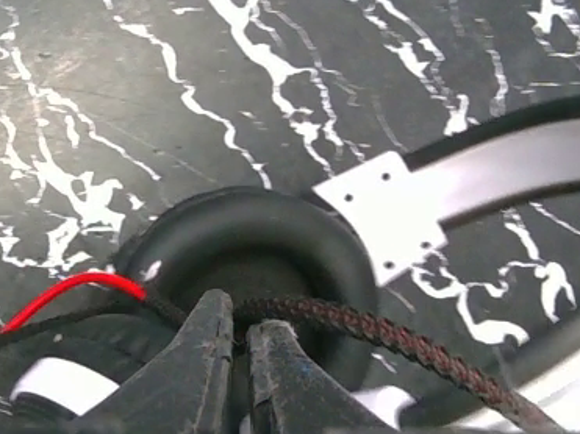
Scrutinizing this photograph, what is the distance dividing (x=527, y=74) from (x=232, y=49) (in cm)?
16.1

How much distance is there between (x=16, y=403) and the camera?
242mm

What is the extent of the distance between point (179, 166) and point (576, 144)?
152mm

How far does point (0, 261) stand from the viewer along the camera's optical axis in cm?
24.7

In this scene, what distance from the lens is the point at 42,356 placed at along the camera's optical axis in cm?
24.8

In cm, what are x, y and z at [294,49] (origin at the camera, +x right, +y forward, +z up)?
(0.2, 30.0, 7.4)

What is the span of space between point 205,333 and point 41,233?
6.36 inches

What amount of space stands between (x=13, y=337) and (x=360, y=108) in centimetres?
17.8

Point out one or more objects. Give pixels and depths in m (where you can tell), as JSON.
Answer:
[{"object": "braided cable", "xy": [413, 348]}, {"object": "black ear cup", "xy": [263, 252], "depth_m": 0.240}]

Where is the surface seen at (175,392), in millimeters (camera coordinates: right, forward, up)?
(-15, 89, -23)

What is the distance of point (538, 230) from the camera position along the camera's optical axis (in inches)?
14.04

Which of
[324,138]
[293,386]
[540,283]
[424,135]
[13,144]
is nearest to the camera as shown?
[293,386]

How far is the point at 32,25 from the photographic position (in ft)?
0.833

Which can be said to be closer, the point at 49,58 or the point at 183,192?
the point at 49,58

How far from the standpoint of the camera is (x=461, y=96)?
13.28 inches

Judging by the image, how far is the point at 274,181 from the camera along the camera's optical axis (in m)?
0.295

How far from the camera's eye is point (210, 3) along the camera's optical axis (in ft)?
0.931
